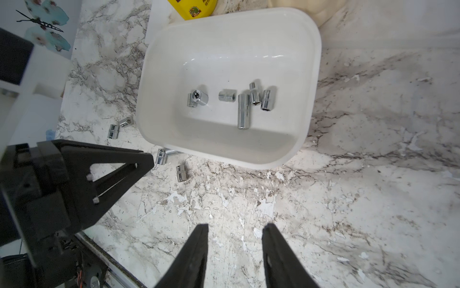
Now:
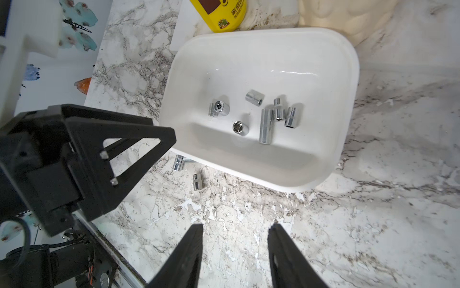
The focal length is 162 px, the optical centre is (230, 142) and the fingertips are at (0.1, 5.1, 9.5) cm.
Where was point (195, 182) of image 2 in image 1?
[179, 173]
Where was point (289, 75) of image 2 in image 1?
[263, 59]
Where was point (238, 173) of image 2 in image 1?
[220, 158]
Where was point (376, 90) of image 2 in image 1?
[343, 67]
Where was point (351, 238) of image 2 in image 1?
[328, 210]
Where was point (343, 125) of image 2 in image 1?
[308, 103]
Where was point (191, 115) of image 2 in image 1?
[170, 108]
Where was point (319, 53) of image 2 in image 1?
[287, 33]
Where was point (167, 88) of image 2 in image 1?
[142, 84]
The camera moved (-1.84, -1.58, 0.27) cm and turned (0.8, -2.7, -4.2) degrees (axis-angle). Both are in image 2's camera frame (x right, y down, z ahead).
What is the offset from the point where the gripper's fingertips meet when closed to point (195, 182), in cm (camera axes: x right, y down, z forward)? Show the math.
Match in image 1: (179, 173)
Lens distortion: small, but non-square pixels can throw off triangulation
Depth ≈ 27.3 cm
Right of the camera ≈ -5.9 cm
Down from the camera ≈ 6.2 cm
From the fingertips = (right, down, depth) − fingertips = (-5.9, 6.2, 27.3) − (0.1, 5.1, 9.5) = (-6.0, 1.1, 17.8) cm
Would the fingertips close on that exact spot? no
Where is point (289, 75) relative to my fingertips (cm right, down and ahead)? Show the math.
Match in image 1: (263, 59)
Lens distortion: small, but non-square pixels can throw off triangulation
Depth ≈ 23.3 cm
Right of the camera ≈ 8.6 cm
Down from the camera ≈ -9.1 cm
From the fingertips = (right, down, depth) − fingertips = (8.6, -9.1, 23.3) − (0.1, 5.1, 9.5) = (8.5, -14.2, 13.8) cm
Would the fingertips close on that exact spot? no
